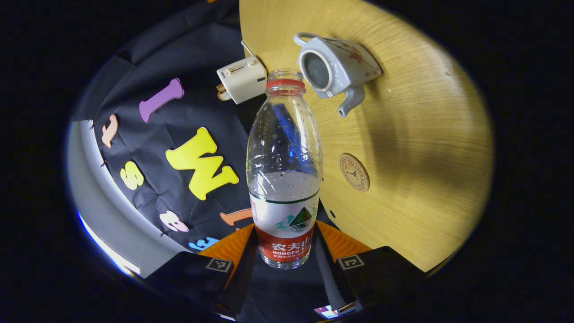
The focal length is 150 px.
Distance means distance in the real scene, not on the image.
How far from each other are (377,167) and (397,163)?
0.06 meters

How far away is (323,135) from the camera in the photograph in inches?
15.20

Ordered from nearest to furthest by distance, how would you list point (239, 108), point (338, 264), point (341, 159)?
point (338, 264)
point (341, 159)
point (239, 108)

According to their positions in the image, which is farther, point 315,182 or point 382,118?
point 382,118

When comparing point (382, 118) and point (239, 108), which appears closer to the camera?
point (382, 118)

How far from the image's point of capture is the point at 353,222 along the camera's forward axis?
0.48m

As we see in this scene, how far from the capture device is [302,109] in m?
0.10

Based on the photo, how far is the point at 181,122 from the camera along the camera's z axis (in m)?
0.55

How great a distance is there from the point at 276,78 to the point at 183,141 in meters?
0.71

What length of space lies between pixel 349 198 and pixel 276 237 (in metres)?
0.41

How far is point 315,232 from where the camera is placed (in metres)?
0.12

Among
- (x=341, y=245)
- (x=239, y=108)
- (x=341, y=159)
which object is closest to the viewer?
(x=341, y=245)

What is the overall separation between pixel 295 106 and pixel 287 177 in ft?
0.19

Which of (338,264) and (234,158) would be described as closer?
(338,264)

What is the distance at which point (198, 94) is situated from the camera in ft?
1.75

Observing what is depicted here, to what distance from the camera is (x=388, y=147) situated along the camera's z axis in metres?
0.19

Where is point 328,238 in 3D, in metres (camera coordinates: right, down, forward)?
(0.038, 0.074, 0.108)

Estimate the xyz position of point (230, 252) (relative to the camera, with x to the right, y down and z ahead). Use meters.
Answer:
(-0.043, 0.079, 0.087)

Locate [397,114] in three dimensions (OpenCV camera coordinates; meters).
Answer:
(0.149, -0.075, 0.136)

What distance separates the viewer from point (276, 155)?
0.300 feet

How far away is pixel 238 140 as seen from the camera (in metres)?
0.63

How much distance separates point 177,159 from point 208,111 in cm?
32.8

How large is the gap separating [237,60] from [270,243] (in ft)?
2.62
